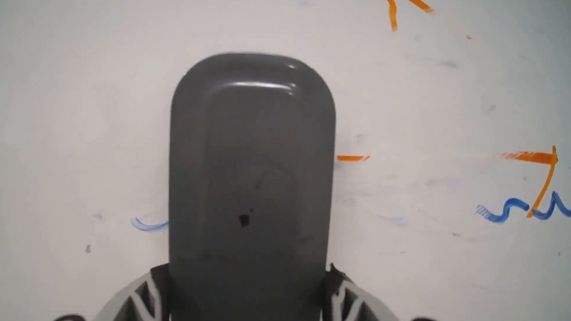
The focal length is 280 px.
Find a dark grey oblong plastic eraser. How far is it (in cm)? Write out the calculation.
Pixel: (252, 117)
Opposite edges: (168, 213), (329, 218)
Size in the image = sqrt((329 - 168)^2 + (218 - 213)^2) = 161 px
Real size ≈ 5.9 cm
Depth = focal length * real size / size in the image = 280 * 5.9 / 161 = 10.3 cm
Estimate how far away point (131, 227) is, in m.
0.134
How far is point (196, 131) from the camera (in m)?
0.098
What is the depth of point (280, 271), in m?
0.104
